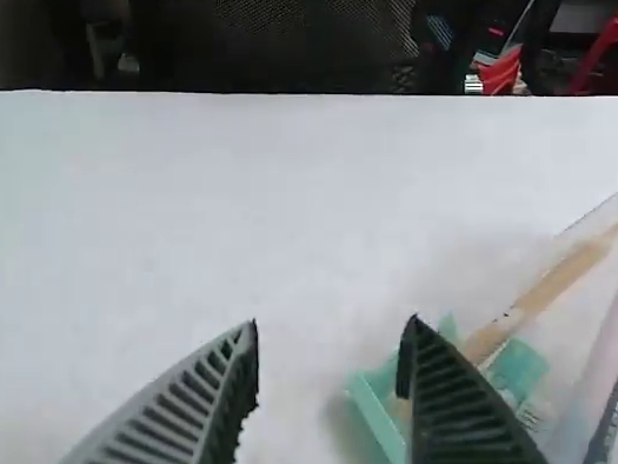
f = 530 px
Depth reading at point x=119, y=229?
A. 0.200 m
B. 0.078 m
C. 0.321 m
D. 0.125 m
C.
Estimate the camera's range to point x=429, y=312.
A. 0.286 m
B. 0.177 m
A.
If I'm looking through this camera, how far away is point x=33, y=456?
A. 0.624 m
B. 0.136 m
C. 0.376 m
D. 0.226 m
D.
